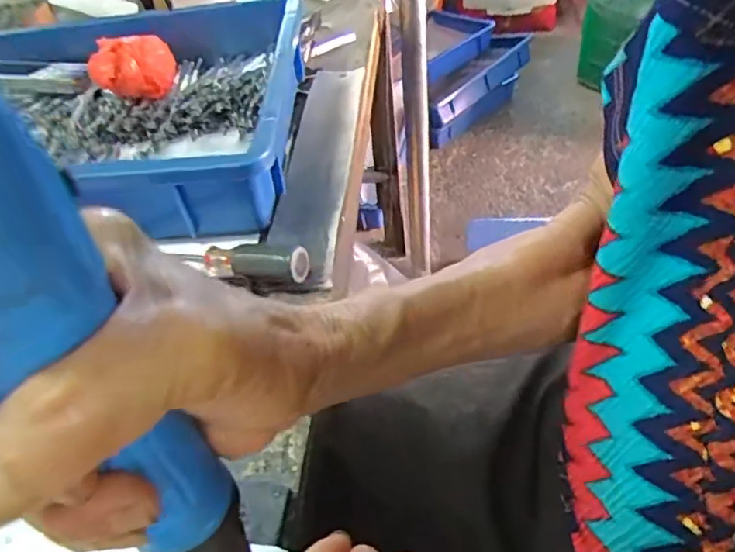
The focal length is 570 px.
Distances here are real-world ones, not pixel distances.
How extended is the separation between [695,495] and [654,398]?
0.035m

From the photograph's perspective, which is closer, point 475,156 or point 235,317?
point 235,317

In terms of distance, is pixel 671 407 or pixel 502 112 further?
pixel 502 112

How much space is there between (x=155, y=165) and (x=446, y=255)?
111.1 centimetres

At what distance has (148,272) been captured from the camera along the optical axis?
0.480 feet

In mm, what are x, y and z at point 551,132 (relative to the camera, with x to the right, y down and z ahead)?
(588, -459, 1833)

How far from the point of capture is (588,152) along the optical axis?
1.707 meters

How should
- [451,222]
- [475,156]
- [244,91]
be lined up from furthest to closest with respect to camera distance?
[475,156]
[451,222]
[244,91]

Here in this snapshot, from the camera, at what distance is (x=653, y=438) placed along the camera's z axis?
213mm

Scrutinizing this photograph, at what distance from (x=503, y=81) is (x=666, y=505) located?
1942 millimetres

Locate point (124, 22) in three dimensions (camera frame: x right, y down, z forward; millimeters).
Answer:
(-257, -268, 607)

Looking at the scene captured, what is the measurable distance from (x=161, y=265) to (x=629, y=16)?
2.007 m

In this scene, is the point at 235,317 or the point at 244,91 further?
the point at 244,91

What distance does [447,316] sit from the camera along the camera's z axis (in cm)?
21.6

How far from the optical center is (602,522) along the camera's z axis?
0.244 m

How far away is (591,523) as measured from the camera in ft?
0.828

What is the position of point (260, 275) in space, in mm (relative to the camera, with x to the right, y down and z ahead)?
(-70, 0, 377)

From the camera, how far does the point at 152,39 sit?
0.574 metres

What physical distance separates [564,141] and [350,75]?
1.329 meters

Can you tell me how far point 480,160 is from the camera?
1.764 meters

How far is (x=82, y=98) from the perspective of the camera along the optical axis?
0.586 m

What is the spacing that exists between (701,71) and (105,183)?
13.78 inches

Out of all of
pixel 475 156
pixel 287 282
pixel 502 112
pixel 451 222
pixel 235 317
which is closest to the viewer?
pixel 235 317
